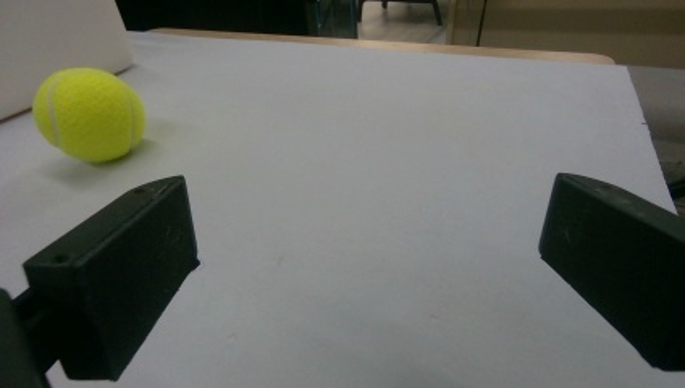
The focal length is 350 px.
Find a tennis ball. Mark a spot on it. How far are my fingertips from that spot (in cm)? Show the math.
Where the fingertips would meet: pixel (369, 214), depth ≈ 11.2 cm
Tennis ball: pixel (88, 113), depth ≈ 23.2 cm
Ahead = object depth - fingertip depth = 23.2 - 11.2 = 12.0 cm
Right of the fingertips ≈ -17.8 cm
Down from the fingertips ≈ -5.9 cm
Distance = sqrt(ahead^2 + right^2 + down^2) = sqrt(12.0^2 + (-17.8)^2 + (-5.9)^2) = 22.3 cm
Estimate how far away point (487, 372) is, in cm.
12.5
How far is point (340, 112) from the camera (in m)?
0.30
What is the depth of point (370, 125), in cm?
27.9
